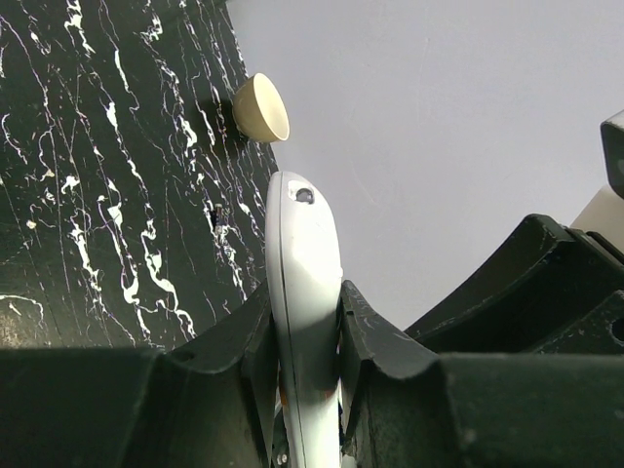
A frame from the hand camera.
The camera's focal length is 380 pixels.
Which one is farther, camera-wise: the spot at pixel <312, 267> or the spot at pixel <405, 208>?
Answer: spot at pixel <405, 208>
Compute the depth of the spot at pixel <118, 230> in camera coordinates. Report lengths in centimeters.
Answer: 35.8
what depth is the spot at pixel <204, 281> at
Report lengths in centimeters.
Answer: 45.5
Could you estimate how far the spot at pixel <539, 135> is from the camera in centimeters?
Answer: 66.9
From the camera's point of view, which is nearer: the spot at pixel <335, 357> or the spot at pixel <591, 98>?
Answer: spot at pixel <335, 357>
